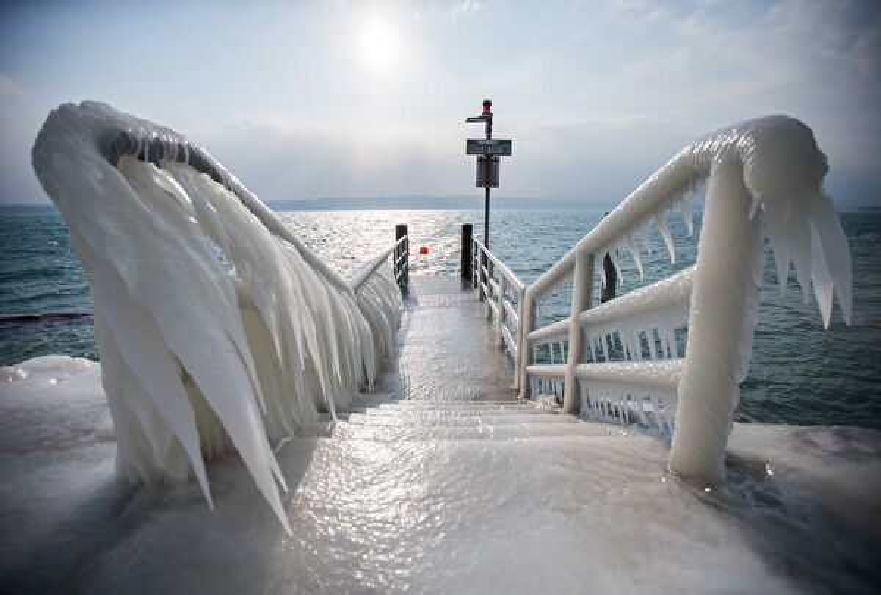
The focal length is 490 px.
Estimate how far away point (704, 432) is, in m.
1.386
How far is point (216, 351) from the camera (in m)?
1.223
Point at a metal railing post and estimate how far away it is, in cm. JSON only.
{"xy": [717, 325], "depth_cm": 133.7}
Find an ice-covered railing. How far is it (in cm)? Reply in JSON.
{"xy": [203, 301], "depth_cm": 126.4}
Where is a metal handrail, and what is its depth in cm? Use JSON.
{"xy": [704, 284], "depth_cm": 134.4}
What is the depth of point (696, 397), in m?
1.399
